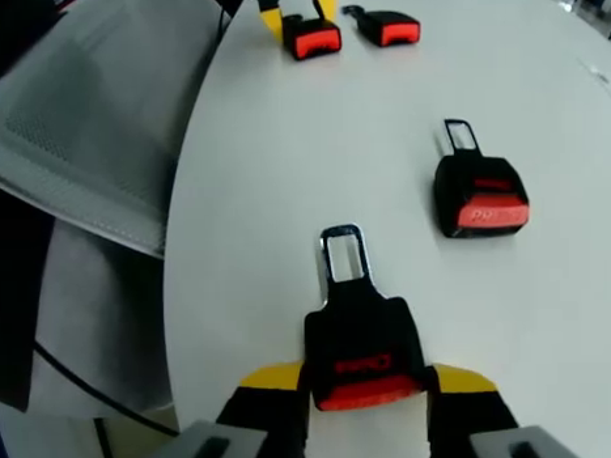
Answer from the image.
Input: Tell me how far it is between the spot at pixel <323, 174> and the spot at pixel <195, 111>. Answer in mm.
Output: 157
Input: Would you say the spot at pixel <435, 363> is behind the spot at pixel <334, 194>, depth-wise, from the camera's view?
Output: No
Input: Any idea how far the spot at pixel <270, 211> is from the spot at pixel <435, 363>? Answer in mm.
Output: 126
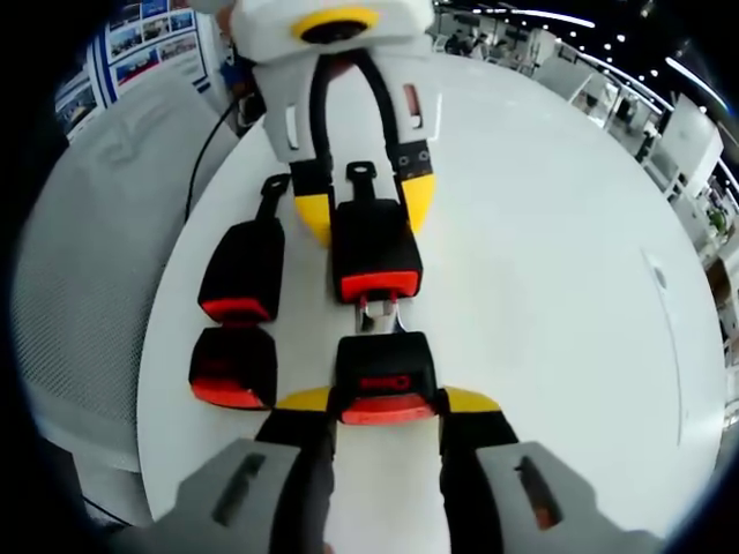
Input: Tell me how far it is between the spot at pixel <495, 156> and the spot at pixel <378, 405>. Answer in mm.
Output: 300
Input: Would you say the spot at pixel <321, 217> is behind the spot at pixel <495, 156>, depth-wise, from the camera's view?
Output: No
Input: Any idea how far the spot at pixel <393, 83> is from the spot at pixel <321, 217>? Answer in mm.
Output: 93
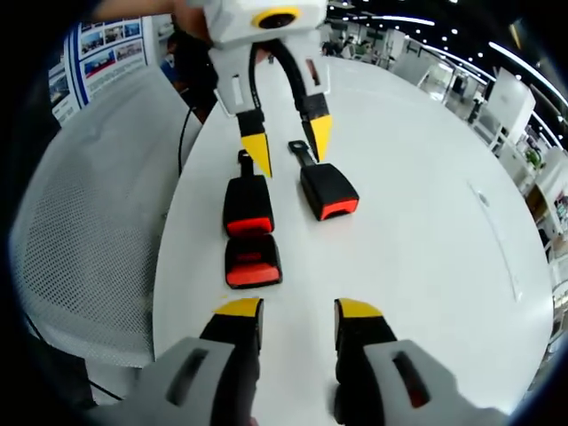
Input: Tell me how far it is between the spot at pixel <410, 329> and the spot at pixel <349, 232>. Answer in mm.
Output: 133
Input: Any idea how far the spot at pixel <155, 324> is from the spot at pixel <287, 68>? Answer in mm.
Output: 282
